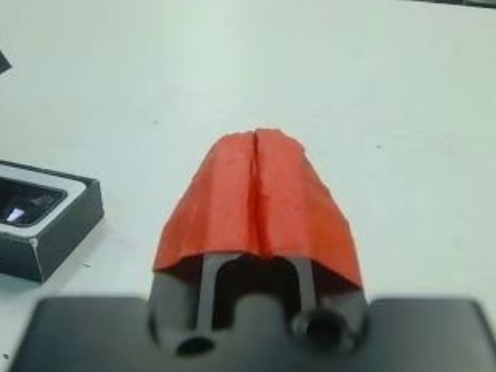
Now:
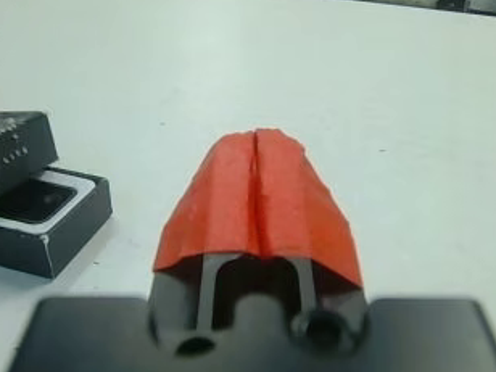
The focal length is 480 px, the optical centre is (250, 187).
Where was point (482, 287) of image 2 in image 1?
[481, 285]
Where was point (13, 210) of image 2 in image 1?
[1, 212]
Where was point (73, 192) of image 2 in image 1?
[63, 194]
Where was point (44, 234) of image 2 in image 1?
[33, 237]
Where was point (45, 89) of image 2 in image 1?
[37, 88]
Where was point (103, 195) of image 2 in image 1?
[94, 197]
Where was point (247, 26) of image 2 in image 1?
[242, 22]
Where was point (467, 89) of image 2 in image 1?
[465, 82]
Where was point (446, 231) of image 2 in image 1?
[444, 227]
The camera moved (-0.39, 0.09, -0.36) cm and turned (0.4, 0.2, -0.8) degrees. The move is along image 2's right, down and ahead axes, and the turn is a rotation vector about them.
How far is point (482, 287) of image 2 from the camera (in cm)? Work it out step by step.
Same point in image 1: (481, 285)
Lens distortion: small
Without the rotation = (481, 285) rotated by (-0.4, -0.2, 0.8) degrees = (478, 292)
Shift in y = 292 - 287 = 5 px, too small to triangulate
Depth by eye ~ 20.9 cm
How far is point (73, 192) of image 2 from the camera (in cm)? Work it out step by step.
Same point in image 1: (63, 194)
Lens distortion: small
Without the rotation = (63, 194) rotated by (-0.4, -0.2, 0.8) degrees = (61, 195)
Shift in x = 61 - 73 = -12 px
Pixels from centre = 61 - 250 = -189 px
Depth = (focal length * move right - pixels from centre * move ahead) / shift = (480 * (-0.39) - (-189) * (-0.36)) / (-12) = (-187.2 - 68.04) / (-12) = -255.24 / (-12) = 21.3 cm
